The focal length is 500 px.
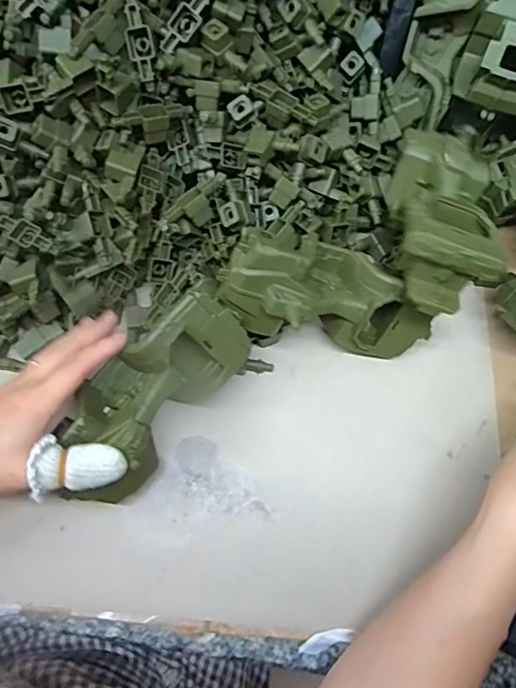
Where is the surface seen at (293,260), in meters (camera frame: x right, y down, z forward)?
(0.025, -0.060, 0.361)

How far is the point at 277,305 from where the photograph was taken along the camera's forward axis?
0.38 m

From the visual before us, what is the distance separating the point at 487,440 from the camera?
433mm

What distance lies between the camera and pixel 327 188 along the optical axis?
465 mm

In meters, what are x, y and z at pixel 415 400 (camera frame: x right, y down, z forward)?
(0.140, 0.050, 0.448)

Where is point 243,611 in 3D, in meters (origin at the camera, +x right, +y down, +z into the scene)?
(-0.011, 0.206, 0.388)

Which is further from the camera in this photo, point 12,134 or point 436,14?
point 436,14

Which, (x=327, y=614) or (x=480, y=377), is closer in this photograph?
(x=327, y=614)

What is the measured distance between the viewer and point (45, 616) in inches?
15.13

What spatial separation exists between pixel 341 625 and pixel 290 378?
19.7 centimetres

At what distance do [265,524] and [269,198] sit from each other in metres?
0.28

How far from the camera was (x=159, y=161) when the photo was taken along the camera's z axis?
43.7cm

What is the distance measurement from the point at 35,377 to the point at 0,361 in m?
0.11

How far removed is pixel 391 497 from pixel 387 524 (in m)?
0.02

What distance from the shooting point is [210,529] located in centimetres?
40.6

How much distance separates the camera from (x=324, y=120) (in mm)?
439

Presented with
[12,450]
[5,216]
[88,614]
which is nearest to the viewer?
[12,450]

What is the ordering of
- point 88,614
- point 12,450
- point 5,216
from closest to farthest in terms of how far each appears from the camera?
point 12,450 < point 88,614 < point 5,216

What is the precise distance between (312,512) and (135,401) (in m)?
0.17

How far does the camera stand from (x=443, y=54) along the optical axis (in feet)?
1.50

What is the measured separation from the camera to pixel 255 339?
1.461 feet

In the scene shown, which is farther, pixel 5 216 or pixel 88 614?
pixel 5 216

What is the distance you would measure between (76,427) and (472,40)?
46.9 centimetres
